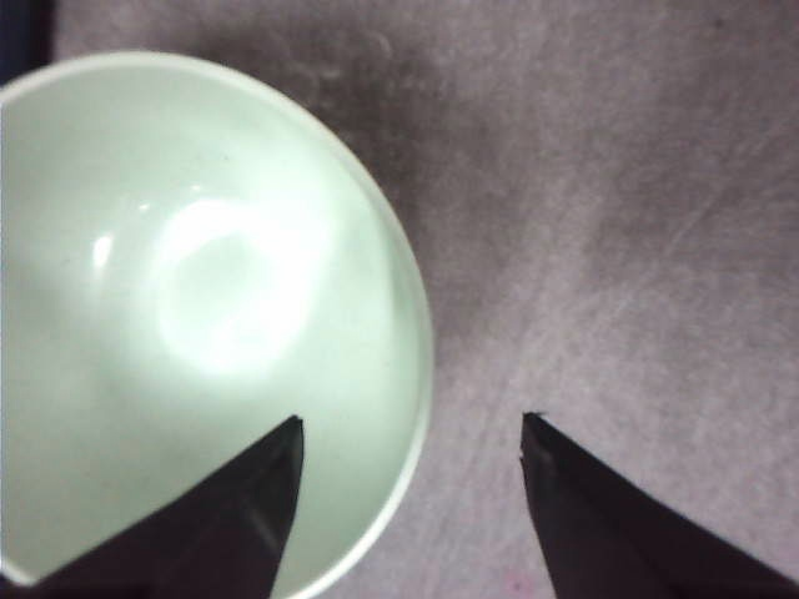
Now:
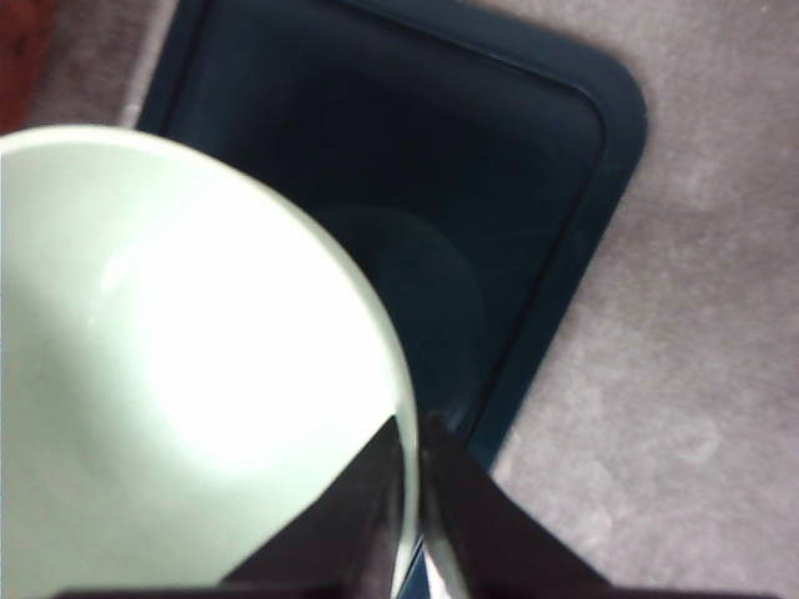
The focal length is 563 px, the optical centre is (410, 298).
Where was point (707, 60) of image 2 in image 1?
out of view
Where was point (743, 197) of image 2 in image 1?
out of view
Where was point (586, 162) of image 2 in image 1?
out of view
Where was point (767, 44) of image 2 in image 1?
out of view
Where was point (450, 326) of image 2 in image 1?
out of view
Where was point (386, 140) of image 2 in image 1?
out of view
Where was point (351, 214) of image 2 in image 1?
out of view
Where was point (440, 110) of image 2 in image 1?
out of view
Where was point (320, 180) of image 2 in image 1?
out of view
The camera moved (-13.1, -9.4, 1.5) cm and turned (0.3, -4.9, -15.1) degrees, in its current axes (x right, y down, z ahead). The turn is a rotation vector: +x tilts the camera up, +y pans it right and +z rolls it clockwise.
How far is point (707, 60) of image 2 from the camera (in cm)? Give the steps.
Same point in image 1: out of view, so can't triangulate
Depth ≈ 16.2 cm
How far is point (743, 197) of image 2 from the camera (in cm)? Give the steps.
Same point in image 1: out of view, so can't triangulate
Depth ≈ 16.3 cm
